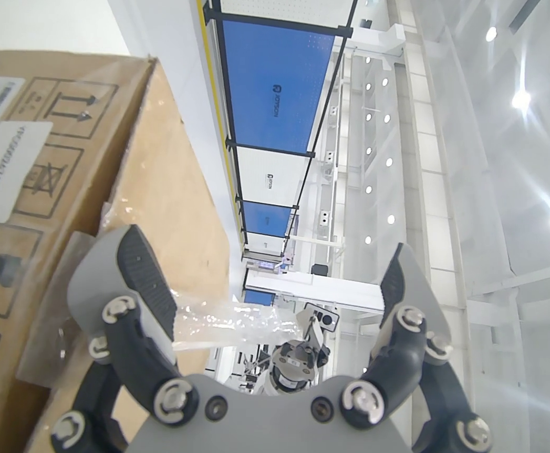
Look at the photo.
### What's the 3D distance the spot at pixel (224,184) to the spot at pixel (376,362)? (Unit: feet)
11.7

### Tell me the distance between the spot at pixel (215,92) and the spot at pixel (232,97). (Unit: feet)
0.6

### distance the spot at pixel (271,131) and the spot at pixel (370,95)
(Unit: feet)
18.2

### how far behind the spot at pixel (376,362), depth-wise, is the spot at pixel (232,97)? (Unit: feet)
8.4

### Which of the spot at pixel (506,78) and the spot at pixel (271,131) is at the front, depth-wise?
spot at pixel (271,131)

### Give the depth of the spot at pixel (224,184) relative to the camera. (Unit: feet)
11.5

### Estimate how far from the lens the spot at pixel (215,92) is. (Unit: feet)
8.3

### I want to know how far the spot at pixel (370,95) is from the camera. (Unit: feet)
23.2

